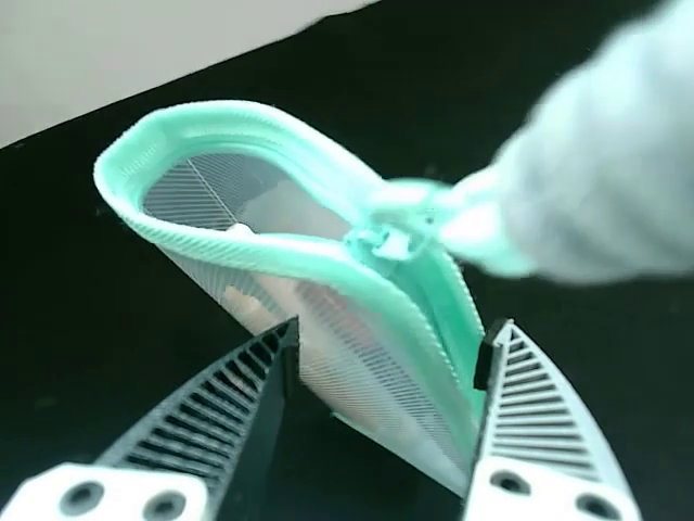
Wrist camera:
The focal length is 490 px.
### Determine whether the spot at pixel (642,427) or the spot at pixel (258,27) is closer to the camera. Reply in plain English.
Between the spot at pixel (642,427) and the spot at pixel (258,27), the one closer to the camera is the spot at pixel (642,427).

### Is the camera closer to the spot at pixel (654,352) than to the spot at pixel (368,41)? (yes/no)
yes

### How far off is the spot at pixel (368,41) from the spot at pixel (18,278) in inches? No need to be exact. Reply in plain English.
The spot at pixel (18,278) and the spot at pixel (368,41) sit about 14 inches from each other.

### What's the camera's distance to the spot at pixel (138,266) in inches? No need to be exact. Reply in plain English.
From the viewpoint of this photo, the spot at pixel (138,266) is 14 inches away.

